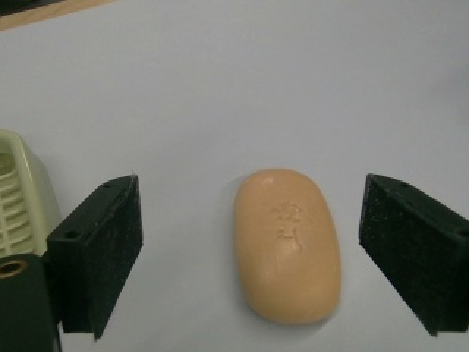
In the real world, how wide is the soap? Approximately 6 cm
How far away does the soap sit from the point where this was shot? Approximately 17 cm
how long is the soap Approximately 9 cm
